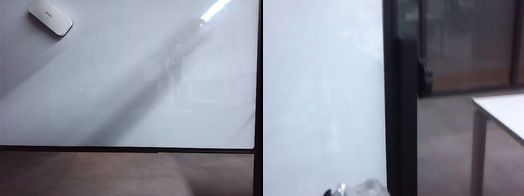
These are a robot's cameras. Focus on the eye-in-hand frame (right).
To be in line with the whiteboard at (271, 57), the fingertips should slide 3.8 in to the left.
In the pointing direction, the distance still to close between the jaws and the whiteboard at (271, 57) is 8.6 in.
